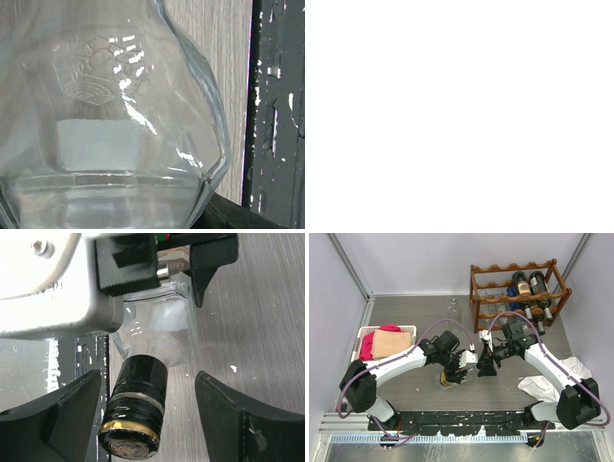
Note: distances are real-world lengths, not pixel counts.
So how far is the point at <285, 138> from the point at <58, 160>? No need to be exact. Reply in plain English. In the real scene, the point at <285, 138> and the point at <58, 160> are separated by 25 centimetres, point to point.
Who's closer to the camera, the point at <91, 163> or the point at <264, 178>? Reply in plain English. Out of the point at <91, 163> and the point at <264, 178>, closest to the camera is the point at <91, 163>.
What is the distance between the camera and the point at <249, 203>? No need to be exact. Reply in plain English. The distance from the camera to the point at <249, 203> comes out to 28 centimetres.
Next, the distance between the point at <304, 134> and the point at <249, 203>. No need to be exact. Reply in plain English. The segment joining the point at <304, 134> and the point at <249, 203> has a length of 7 centimetres.
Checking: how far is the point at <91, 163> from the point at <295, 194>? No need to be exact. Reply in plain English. The point at <91, 163> and the point at <295, 194> sit about 26 centimetres from each other.
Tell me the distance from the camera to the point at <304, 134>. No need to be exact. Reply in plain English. Relative to the camera, the point at <304, 134> sits at a depth of 28 centimetres.
